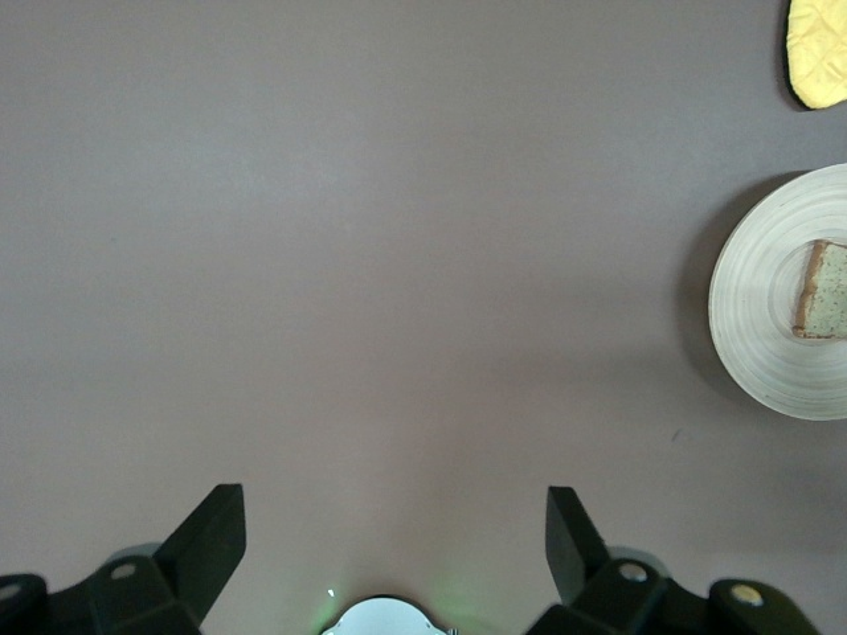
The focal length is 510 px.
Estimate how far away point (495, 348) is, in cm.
64.5
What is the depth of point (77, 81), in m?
0.589
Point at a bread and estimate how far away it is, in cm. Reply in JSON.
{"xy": [822, 310], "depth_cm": 61.6}
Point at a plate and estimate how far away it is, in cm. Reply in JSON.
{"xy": [796, 373], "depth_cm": 62.2}
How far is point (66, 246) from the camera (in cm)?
62.6
